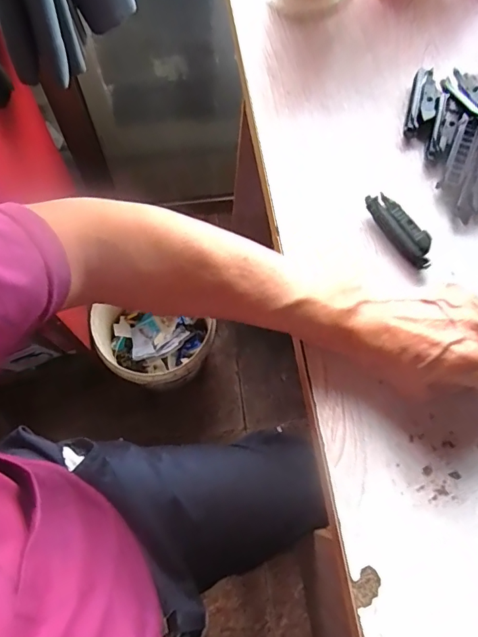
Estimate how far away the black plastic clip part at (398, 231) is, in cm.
39.6
